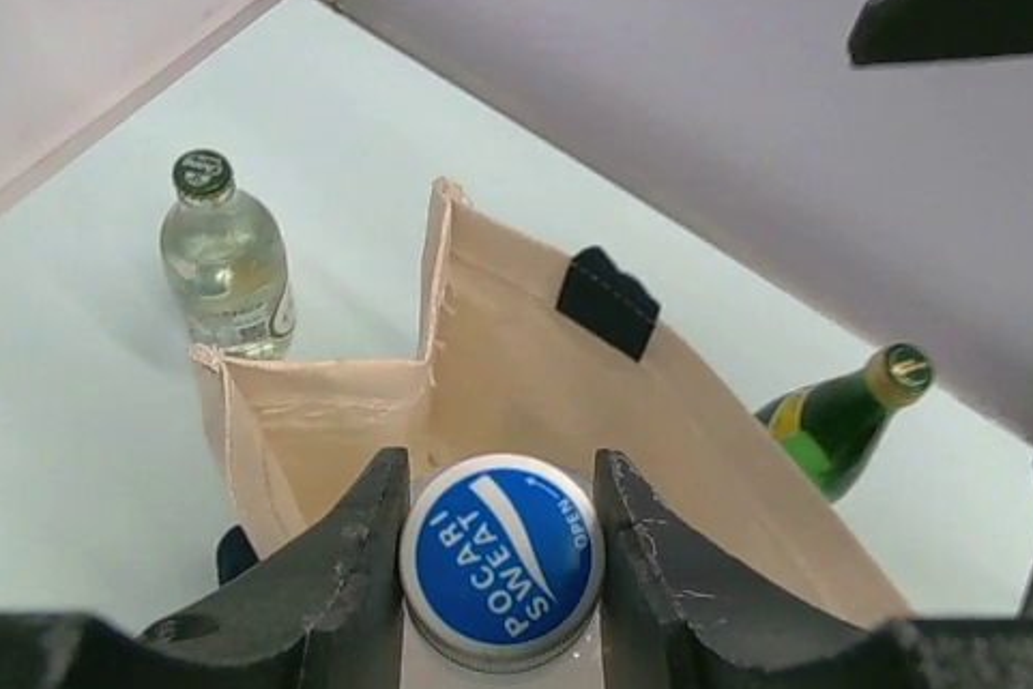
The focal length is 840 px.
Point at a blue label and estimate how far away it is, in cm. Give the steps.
Position in the image: (503, 544)
Endpoints: (425, 517), (582, 596)
Span in pixels = √((582 - 425)² + (596 - 517)²) = 176 px
True span ≈ 2.7 cm
Depth = focal length × true span / span in pixels = 840 × 2.7 / 176 = 12.9 cm
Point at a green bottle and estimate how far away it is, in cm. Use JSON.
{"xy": [827, 426], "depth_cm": 43.1}
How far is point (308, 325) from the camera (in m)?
0.559
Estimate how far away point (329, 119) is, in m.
0.639
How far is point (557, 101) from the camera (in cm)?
69.4
